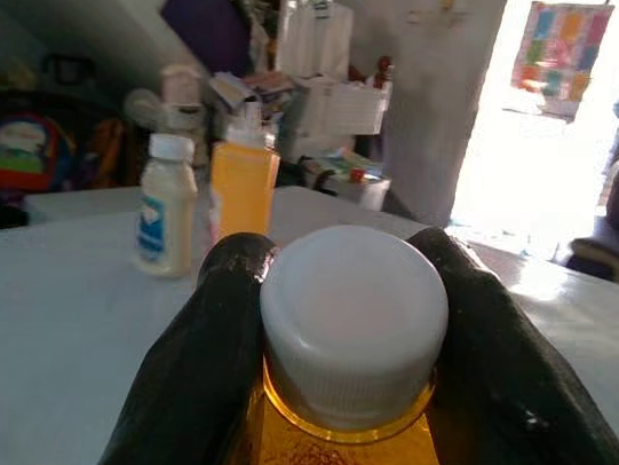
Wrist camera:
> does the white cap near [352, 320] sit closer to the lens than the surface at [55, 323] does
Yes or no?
yes
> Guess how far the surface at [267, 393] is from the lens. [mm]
72
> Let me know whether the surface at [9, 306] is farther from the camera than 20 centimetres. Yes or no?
yes
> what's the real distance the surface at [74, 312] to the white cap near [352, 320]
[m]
0.371
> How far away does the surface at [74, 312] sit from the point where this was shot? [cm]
37.4
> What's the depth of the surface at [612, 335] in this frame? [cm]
51.3
